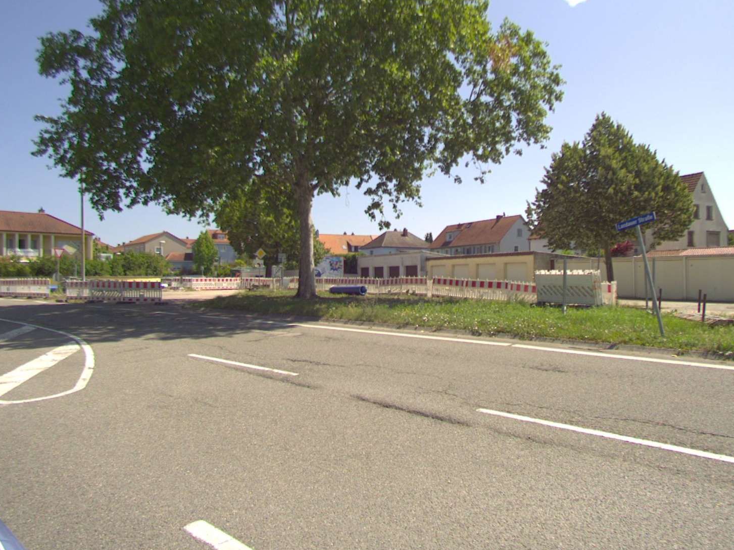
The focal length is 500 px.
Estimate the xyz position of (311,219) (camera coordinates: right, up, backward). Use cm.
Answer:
(-242, 239, -2226)

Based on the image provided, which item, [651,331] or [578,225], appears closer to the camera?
[651,331]

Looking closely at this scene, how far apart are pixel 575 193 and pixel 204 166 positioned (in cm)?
1513

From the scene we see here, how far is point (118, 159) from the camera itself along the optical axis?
21.4 metres

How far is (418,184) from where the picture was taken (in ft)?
71.3

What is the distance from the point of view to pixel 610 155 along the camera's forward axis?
817 inches

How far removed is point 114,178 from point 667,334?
20622mm

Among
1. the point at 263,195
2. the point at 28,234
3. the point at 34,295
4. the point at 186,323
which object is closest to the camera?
the point at 186,323

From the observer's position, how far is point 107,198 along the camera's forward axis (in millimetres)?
21614

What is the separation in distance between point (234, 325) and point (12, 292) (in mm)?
24549

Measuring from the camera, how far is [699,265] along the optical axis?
26.0m

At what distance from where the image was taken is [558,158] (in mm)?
22494

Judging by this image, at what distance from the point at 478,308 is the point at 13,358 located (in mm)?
11216

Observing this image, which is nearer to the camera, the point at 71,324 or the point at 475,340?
the point at 475,340

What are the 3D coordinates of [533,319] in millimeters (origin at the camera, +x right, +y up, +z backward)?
(3512, -919, -10485)

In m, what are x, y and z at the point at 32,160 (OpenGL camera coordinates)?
(-13.45, 4.50, -20.72)

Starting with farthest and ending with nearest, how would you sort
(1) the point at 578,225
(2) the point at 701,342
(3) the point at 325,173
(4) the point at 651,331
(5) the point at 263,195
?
(5) the point at 263,195
(1) the point at 578,225
(3) the point at 325,173
(4) the point at 651,331
(2) the point at 701,342

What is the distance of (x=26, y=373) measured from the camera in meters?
7.80

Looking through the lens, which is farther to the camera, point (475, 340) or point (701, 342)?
point (475, 340)

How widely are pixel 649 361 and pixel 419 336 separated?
456 centimetres

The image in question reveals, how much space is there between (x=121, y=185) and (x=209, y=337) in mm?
13587

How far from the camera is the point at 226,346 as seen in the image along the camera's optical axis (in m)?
9.98

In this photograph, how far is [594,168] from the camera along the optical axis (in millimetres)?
22555
